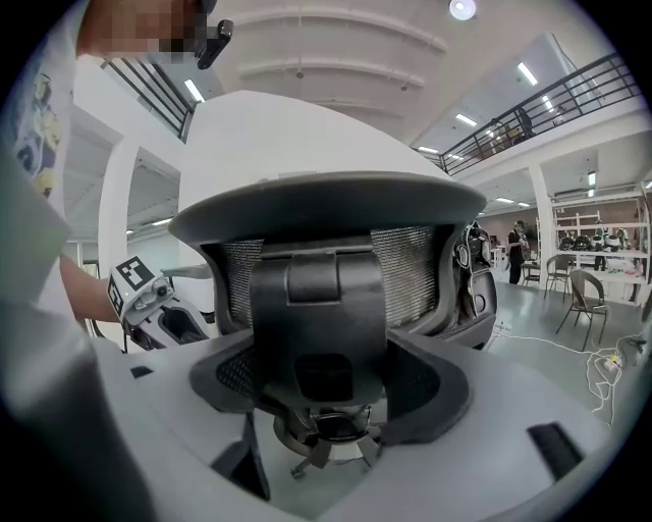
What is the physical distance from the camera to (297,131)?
1.55 metres

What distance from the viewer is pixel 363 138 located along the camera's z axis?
5.462 ft

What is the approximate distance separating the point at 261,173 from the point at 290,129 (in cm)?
68.7

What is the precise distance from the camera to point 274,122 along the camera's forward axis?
1509 millimetres

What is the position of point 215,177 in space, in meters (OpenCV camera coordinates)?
(-1.319, -0.924, 1.459)

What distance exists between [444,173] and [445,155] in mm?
3257

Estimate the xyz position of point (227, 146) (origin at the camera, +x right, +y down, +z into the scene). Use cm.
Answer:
(-122.8, -135.5, 145.4)

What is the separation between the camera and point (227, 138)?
1.45 metres

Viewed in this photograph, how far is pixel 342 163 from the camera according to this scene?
1.62 m

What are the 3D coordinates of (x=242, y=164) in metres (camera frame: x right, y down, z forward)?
(-0.971, -1.054, 1.484)

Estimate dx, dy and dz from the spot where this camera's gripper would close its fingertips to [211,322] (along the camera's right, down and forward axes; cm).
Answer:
(-93.5, 48.7, 91.0)

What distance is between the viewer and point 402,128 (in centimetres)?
442.0

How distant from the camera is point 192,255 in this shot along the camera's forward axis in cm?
147.3

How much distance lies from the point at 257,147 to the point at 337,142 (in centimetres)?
96.4

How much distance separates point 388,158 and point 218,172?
6.932ft

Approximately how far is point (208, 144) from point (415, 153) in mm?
2829

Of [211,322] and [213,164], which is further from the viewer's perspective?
[213,164]

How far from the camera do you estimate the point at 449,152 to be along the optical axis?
136.18 inches

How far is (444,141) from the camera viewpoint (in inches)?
158.37

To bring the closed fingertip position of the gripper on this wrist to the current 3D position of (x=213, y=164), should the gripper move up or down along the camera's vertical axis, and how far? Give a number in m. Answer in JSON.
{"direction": "up", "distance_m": 1.167}

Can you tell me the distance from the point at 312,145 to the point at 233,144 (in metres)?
0.98
